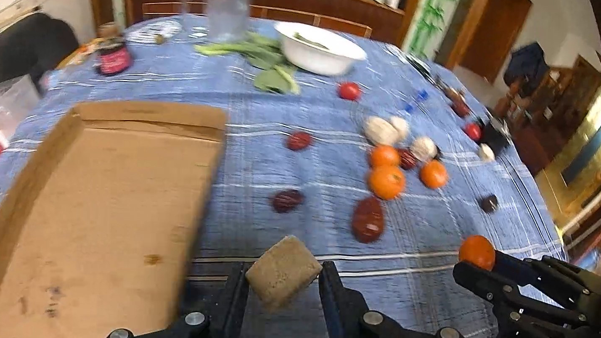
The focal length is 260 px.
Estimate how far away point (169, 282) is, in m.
0.168
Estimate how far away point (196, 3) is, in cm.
75.6
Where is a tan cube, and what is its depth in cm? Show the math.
Location: (286, 268)
Edge pixels: (256, 293), (308, 250)
Size in pixels = sqrt((308 - 256)^2 + (293 - 250)^2) = 67 px
True size ≈ 2.9 cm
Depth = focal length * true size / size in pixels = 260 * 2.9 / 67 = 11.3 cm
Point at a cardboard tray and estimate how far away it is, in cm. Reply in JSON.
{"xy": [87, 247], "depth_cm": 16.6}
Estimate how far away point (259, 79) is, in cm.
33.7
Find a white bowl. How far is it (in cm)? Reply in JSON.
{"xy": [332, 61], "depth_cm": 33.9}
